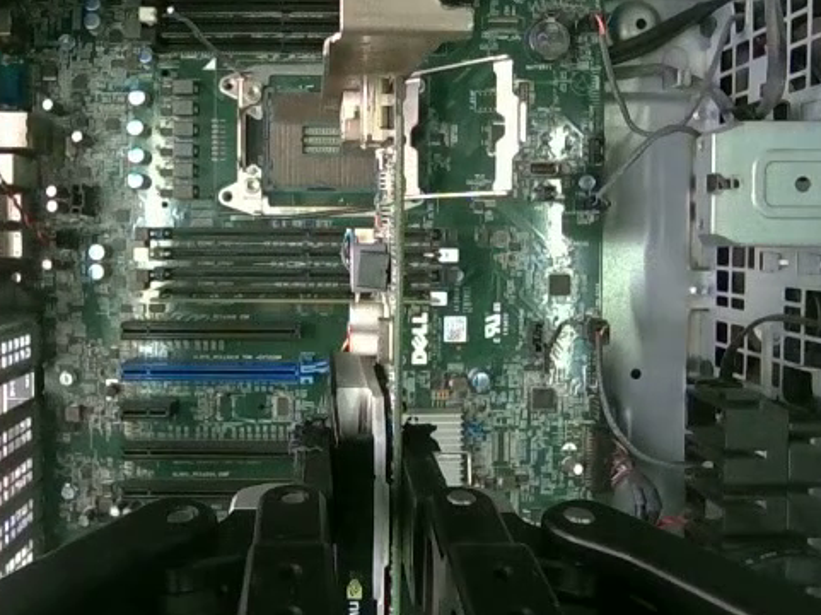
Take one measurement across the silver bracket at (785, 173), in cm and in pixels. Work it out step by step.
Real span ≈ 4.8 cm
Edge pixels: (785, 122), (785, 245)
Apparent span = 245 − 122 = 123 px
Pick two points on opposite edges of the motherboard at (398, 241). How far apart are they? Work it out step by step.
Real span ≈ 28.4 cm
Edge pixels: (39, 254), (599, 234)
Apparent span = √((599 − 39)² + (254 − 234)²) = 560 px
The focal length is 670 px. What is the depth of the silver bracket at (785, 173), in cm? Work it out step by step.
Distance from the camera = focal length × real span ÷ apparent span = 670 × 4.8 ÷ 123 = 26.1 cm
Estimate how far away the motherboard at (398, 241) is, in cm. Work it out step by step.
Distance from the camera = focal length × real span ÷ apparent span = 670 × 28.4 ÷ 560 = 34.0 cm
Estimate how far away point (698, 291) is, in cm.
35.6
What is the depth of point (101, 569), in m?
0.085
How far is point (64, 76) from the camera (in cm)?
33.9
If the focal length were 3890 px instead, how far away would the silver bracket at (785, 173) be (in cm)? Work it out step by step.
Distance from the camera = focal length × real span ÷ apparent span = 3890 × 4.8 ÷ 123 = 151.8 cm
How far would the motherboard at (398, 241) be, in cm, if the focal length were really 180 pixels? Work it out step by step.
Distance from the camera = focal length × real span ÷ apparent span = 180 × 28.4 ÷ 560 = 9.1 cm
